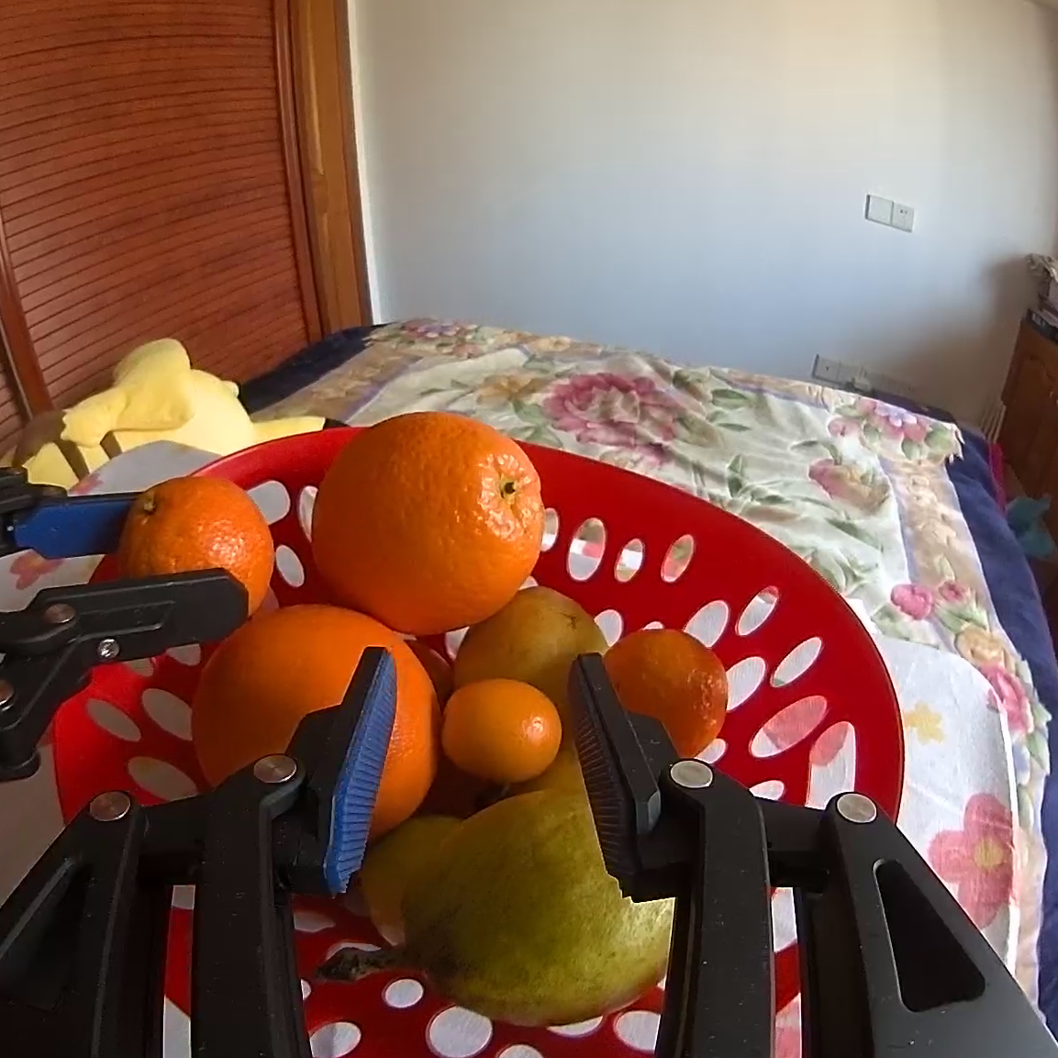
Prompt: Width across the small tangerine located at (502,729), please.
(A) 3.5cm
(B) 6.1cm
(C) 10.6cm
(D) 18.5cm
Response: (A) 3.5cm

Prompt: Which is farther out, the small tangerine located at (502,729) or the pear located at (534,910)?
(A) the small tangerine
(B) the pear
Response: (A) the small tangerine

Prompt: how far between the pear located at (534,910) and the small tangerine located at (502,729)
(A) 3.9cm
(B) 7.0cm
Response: (B) 7.0cm

